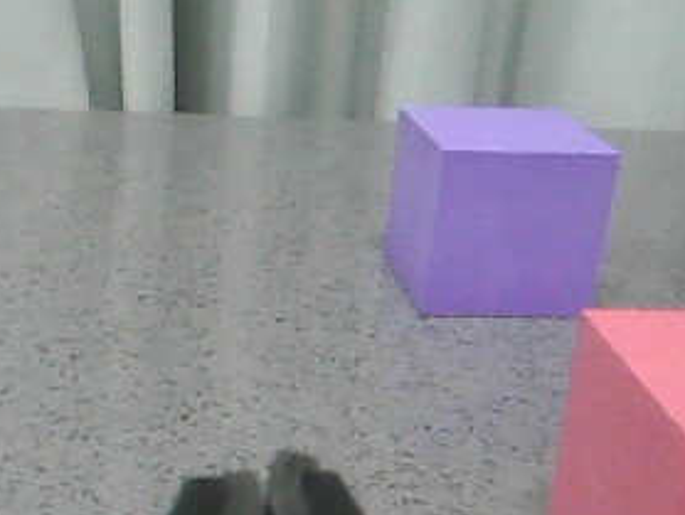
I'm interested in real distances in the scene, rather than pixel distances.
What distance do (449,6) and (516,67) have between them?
7.0 centimetres

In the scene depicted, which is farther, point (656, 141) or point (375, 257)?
point (656, 141)

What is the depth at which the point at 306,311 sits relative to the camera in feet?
1.35

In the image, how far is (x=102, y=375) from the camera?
0.35 meters

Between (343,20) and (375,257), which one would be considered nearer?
(375,257)

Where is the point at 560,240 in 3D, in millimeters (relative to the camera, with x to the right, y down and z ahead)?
(73, -6, 413)

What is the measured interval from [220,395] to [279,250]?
0.13 metres

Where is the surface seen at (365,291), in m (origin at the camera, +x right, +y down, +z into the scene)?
(0.008, 0.012, 0.432)

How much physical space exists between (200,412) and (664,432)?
0.14 metres

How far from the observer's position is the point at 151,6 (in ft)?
2.08

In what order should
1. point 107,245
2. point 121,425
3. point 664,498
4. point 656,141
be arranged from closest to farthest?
point 664,498
point 121,425
point 107,245
point 656,141

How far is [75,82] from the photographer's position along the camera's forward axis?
25.23 inches

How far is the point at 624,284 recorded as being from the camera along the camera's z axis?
0.46 m

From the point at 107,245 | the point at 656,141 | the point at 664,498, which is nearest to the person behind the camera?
the point at 664,498

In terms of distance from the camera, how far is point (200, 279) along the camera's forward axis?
0.43 meters

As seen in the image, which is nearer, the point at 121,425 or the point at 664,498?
the point at 664,498

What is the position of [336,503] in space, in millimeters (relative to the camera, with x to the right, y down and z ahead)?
(-1, 22, 110)

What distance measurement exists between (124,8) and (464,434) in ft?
1.24

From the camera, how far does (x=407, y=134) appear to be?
43.9 centimetres

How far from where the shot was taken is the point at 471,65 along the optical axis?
675 mm

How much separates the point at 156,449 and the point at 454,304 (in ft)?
0.45

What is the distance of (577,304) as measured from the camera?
1.389 feet

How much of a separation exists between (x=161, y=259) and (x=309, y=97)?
0.866 feet
